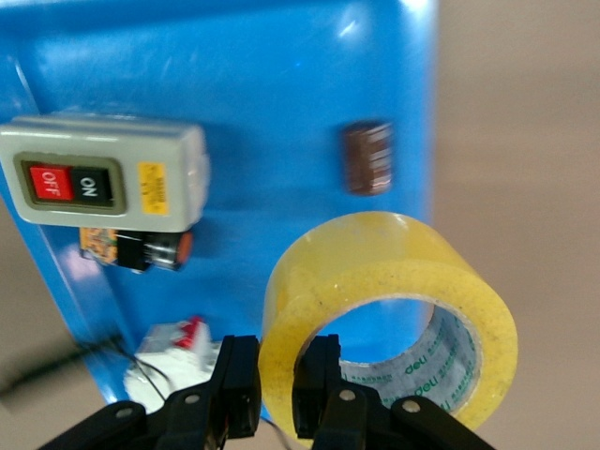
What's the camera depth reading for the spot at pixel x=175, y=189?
It's roughly 20.0 cm from the lens.
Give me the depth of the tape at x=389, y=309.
It's about 29.5 cm away.
